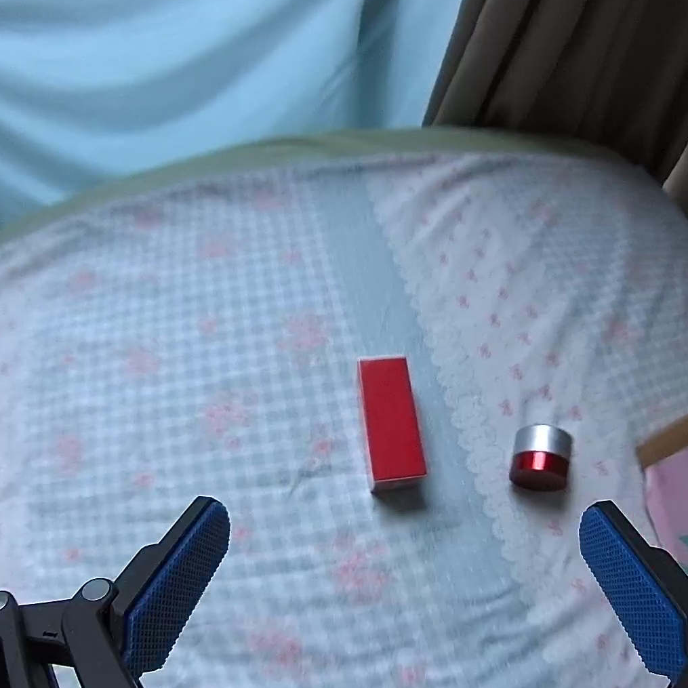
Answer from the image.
Question: In the real world, how wide is the red box @ (389, 413)? A rough figure will do. Spell it out.
Answer: four centimetres

Question: how far is the red box @ (389, 413) from the small jar @ (543, 447) in real life
A rough figure will do. Spell it out.
Answer: thirteen centimetres

Question: Please, the length of the red box @ (389, 413)? A rough figure will do. Spell it out.
Answer: eleven centimetres

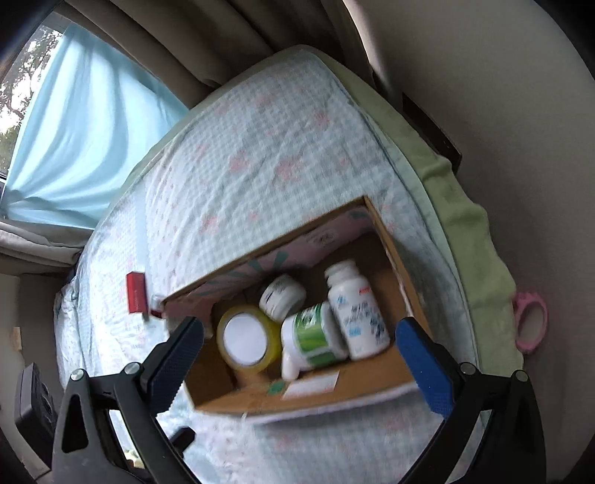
Question: In the real world, how wide is the white calcium bottle @ (354, 305)? A rough figure will do. Spell it out.
Answer: five centimetres

Question: how far is the white calcium bottle @ (354, 305) from the cardboard box @ (352, 231) in real life
A rough figure will do. Spell it out.
Answer: eight centimetres

